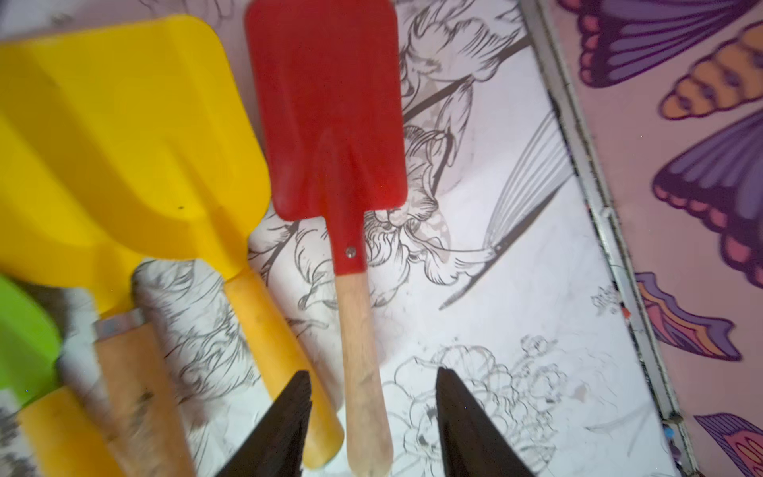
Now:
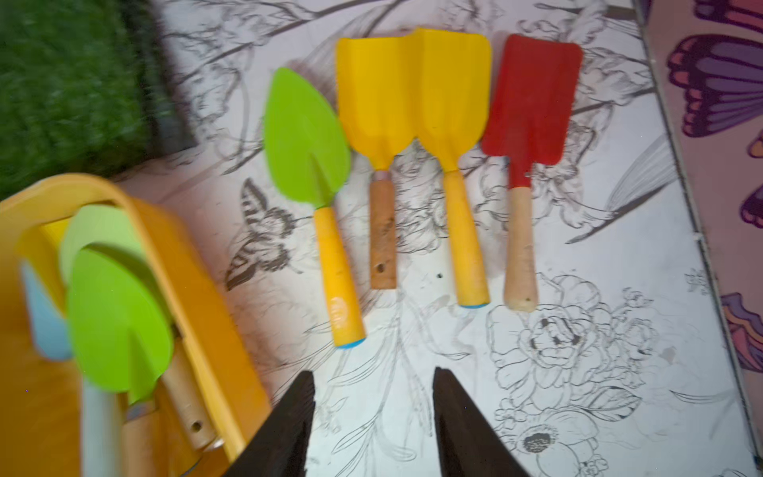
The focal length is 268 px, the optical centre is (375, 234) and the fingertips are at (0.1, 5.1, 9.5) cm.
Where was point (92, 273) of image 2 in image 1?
out of view
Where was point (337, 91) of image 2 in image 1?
out of view
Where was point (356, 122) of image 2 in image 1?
[32, 235]
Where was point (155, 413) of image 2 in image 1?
out of view
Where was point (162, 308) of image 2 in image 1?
out of view
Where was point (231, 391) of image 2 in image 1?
out of view
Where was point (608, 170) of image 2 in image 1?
[479, 189]
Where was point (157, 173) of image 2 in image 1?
out of view
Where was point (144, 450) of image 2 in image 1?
out of view
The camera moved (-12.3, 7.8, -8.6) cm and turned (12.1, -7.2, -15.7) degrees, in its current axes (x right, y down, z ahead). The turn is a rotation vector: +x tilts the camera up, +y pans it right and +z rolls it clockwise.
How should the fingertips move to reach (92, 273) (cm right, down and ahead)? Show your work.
In image 1: out of view, so can't triangulate
Estimated depth ≈ 19.4 cm
Right of the camera = (x - centre x) * depth / focal length = (92 - 375) * 19.4 / 268 = -20.5 cm
Down from the camera = (y - centre y) * depth / focal length = (273 - 234) * 19.4 / 268 = 2.8 cm
Offset = (right, down, depth) - fingertips = (-20.5, 2.8, 19.4) - (0.1, 5.1, 9.5) = (-20.6, -2.3, 9.9) cm
Between the fingers? no
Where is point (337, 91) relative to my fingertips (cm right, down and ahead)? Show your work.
In image 1: out of view, so can't triangulate
Estimated depth ≈ 21.5 cm
Right of the camera ≈ -3.0 cm
Down from the camera ≈ -10.6 cm
Offset = (right, down, depth) - fingertips = (-3.0, -10.6, 21.5) - (0.1, 5.1, 9.5) = (-3.1, -15.7, 12.0) cm
Between the fingers? no
